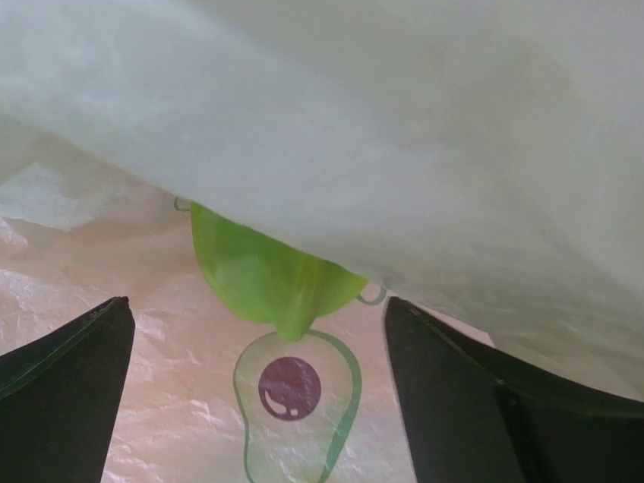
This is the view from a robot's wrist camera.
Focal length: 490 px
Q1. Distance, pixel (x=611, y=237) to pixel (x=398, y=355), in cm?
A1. 7.7 cm.

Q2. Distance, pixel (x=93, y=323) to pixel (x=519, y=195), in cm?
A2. 12.5 cm.

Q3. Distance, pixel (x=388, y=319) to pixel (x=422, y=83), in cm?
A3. 7.0 cm.

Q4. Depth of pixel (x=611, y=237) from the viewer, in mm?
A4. 160 mm.

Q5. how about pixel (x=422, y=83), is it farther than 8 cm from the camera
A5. Yes.

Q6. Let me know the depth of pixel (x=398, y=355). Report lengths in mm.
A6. 139 mm.

